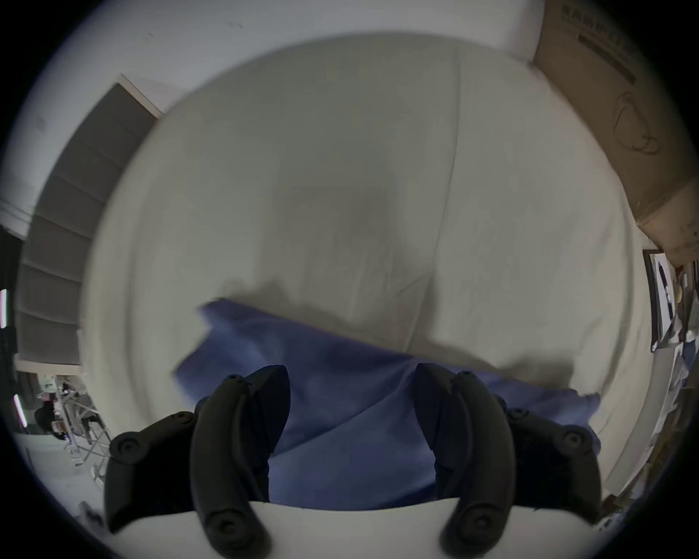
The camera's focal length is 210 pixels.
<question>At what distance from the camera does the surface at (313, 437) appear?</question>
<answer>around 10.9 centimetres</answer>
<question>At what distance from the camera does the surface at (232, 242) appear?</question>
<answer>around 15.0 centimetres</answer>
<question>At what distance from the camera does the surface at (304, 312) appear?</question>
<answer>around 12.8 centimetres</answer>
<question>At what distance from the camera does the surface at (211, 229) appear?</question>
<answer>around 15.8 centimetres</answer>
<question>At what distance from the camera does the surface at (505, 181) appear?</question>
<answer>around 12.4 centimetres</answer>
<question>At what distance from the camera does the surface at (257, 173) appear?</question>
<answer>around 16.3 centimetres</answer>
